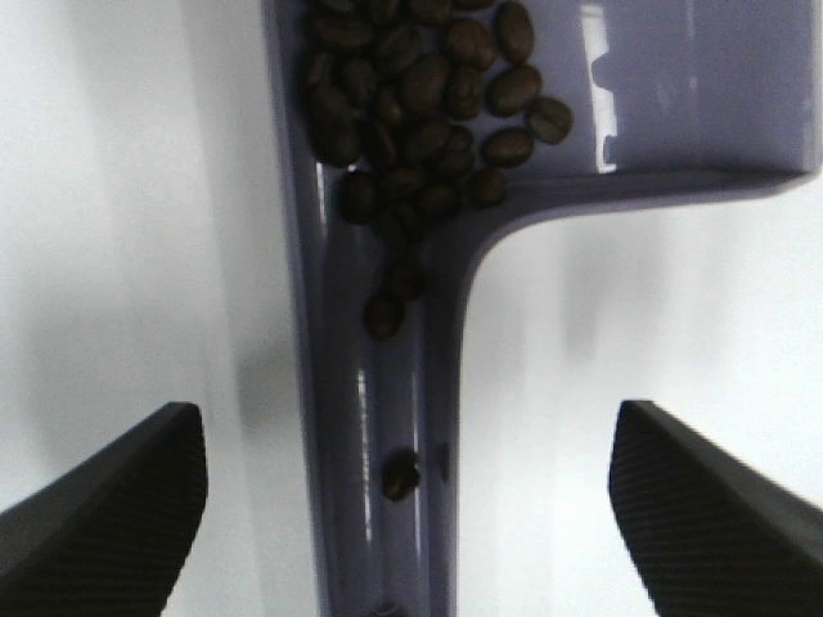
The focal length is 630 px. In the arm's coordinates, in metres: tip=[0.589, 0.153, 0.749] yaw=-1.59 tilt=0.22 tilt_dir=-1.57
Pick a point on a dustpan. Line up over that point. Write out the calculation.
Dustpan: at (386, 257)
Going straight down, the gripper lands at: (375, 363)
Offset right in the image ≈ 0.003 m
Offset up in the image ≈ 0.026 m
Image right, in the arm's axes = (cos(yaw), sin(yaw)) = (cos(-1.59), sin(-1.59)) = (-0.019, -1.000)
Image up, in the arm's axes = (-sin(yaw), cos(yaw)) = (1.000, -0.019)
Move = offset right · image right + offset up · image up = 0.003 · (-0.019, -1.000) + 0.026 · (1.000, -0.019) = (0.026, -0.003) m
Goal = tip + move = (0.589, 0.153) + (0.026, -0.003) = (0.615, 0.150) m
Length of the move = √(0.026² + (-0.003)²) = 0.026 m
Lined up already (within 0.02 m)? 0.026 ≥ 0.02, so no
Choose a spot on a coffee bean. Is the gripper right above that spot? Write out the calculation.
Coffee bean: at (425, 103)
Going straight down, the gripper lands at: (375, 363)
Offset right in the image ≈ 0.011 m
Offset up in the image ≈ 0.060 m
Image right, in the arm's axes = (cos(yaw), sin(yaw)) = (cos(-1.59), sin(-1.59)) = (-0.019, -1.000)
Image up, in the arm's axes = (-sin(yaw), cos(yaw)) = (1.000, -0.019)
Move = offset right · image right + offset up · image up = 0.011 · (-0.019, -1.000) + 0.060 · (1.000, -0.019) = (0.060, -0.012) m
Goal = tip + move = (0.589, 0.153) + (0.060, -0.012) = (0.649, 0.141) m
Length of the move = √(0.060² + (-0.012)²) = 0.061 m
Lined up (within 0.02 m)? 0.061 ≥ 0.02, so no
